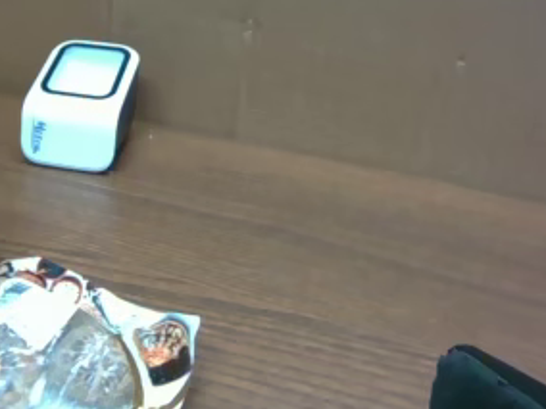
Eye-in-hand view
- Which is at a greater distance from the camera, the spot at (x=443, y=250) or the spot at (x=498, y=173)?
- The spot at (x=498, y=173).
- Which is at a greater distance from the camera, the spot at (x=395, y=123) or the spot at (x=379, y=287)?
- The spot at (x=395, y=123).
- How far do you reckon the spot at (x=231, y=14) is from the spot at (x=498, y=173)? Use cm. Roughly is fine. Say it as you would aloud.
- Twenty-eight centimetres.
- Checking: how far is the spot at (x=248, y=150) from the spot at (x=379, y=287)? Use cm. Roughly is fine. Say it as you would aloud.
- Twenty-two centimetres.
